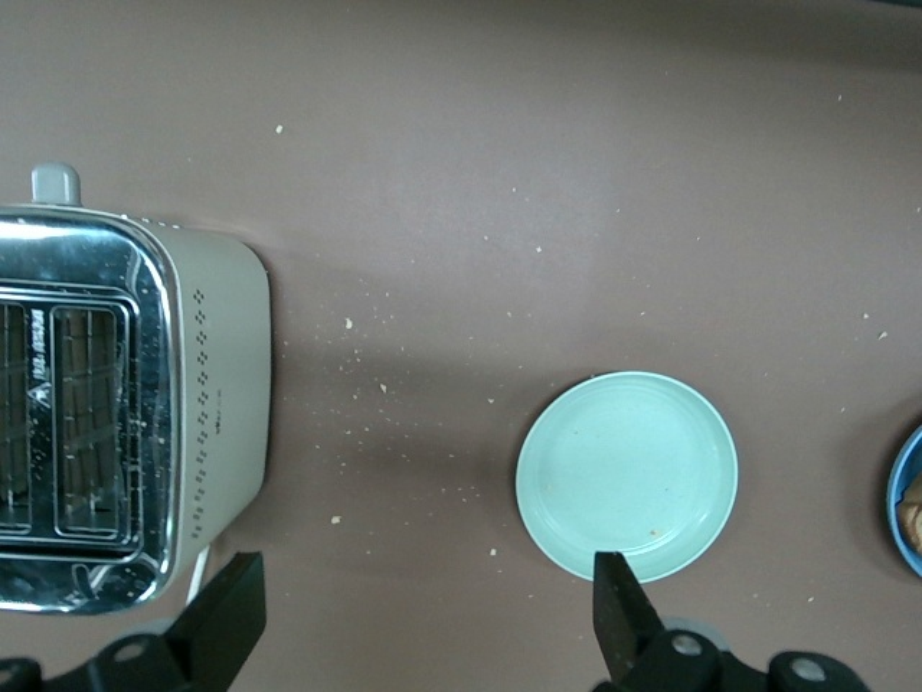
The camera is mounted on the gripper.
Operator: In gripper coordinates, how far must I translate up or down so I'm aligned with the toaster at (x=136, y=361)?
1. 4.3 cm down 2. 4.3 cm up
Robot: 2
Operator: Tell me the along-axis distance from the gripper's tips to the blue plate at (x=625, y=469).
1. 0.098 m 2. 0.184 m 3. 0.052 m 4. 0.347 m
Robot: 4
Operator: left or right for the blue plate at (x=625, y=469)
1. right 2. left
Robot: 1
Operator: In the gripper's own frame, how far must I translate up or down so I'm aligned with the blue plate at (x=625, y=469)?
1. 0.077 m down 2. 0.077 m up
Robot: 1
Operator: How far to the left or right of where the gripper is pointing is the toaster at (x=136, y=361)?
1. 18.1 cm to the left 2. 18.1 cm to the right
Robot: 1
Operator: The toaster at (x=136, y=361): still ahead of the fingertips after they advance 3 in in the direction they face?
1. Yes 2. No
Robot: 1
